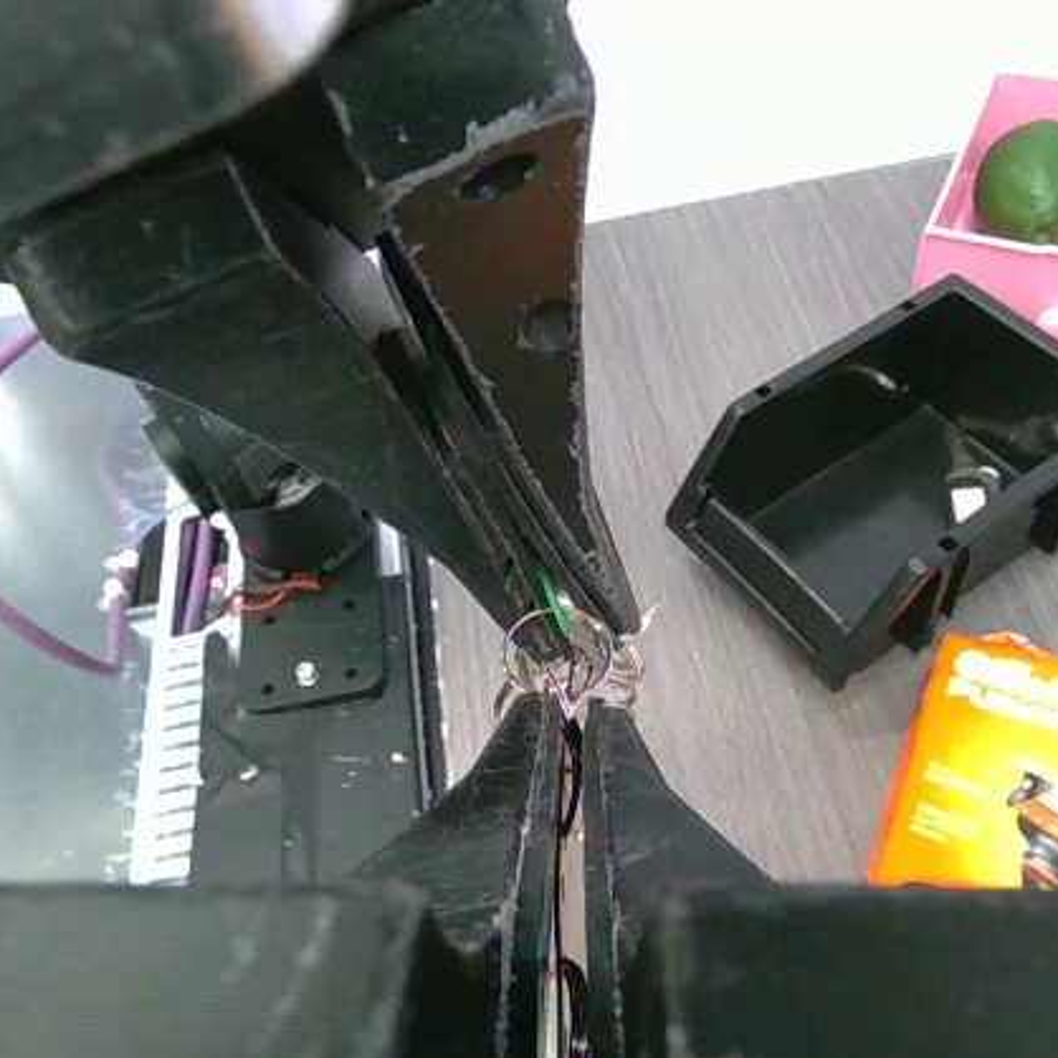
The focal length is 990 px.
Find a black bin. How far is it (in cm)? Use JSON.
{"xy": [813, 499], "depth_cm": 50.2}
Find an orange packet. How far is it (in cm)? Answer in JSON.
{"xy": [1036, 783], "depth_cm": 38.8}
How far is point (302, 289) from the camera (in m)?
0.09
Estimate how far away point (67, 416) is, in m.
0.60
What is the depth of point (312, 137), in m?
0.09
